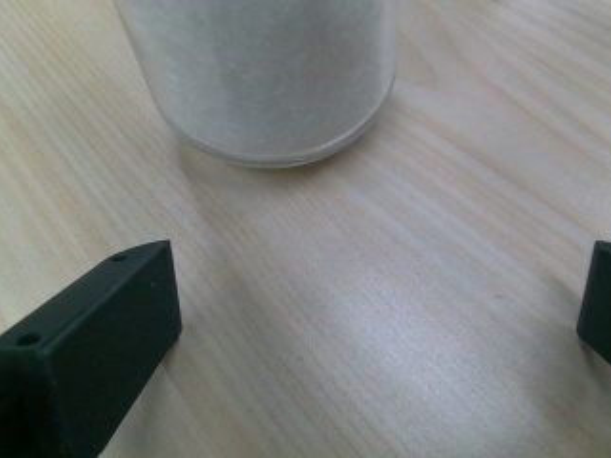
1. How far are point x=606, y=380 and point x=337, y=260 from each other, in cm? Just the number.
7.7
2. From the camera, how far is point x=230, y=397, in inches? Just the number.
4.3
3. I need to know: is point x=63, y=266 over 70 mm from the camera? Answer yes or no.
Yes
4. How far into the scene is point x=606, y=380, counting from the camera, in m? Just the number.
0.099
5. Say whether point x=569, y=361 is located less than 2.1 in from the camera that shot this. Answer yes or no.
No
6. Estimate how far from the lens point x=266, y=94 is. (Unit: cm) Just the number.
10.6
